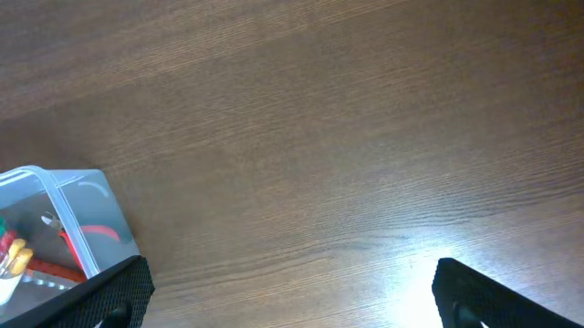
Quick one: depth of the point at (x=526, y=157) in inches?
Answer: Maybe 14.0 inches.
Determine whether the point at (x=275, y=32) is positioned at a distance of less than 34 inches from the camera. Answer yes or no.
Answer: yes
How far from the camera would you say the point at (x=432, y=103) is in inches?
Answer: 13.9 inches from the camera.
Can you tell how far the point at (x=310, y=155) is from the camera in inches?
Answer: The camera is 14.2 inches from the point at (x=310, y=155).
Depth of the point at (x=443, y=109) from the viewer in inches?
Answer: Approximately 13.9 inches.
